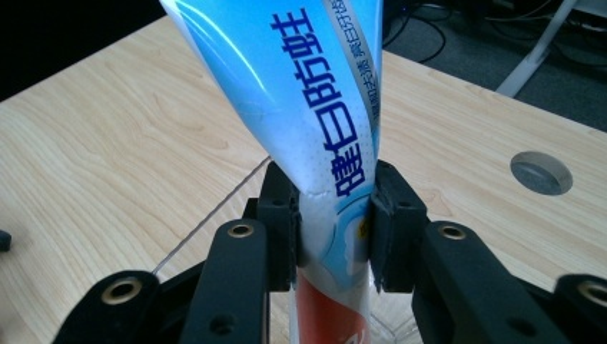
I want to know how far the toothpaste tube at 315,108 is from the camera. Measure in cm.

7.6 cm.

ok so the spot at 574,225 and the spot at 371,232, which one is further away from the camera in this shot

The spot at 574,225.

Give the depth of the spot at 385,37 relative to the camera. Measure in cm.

151.6 cm.

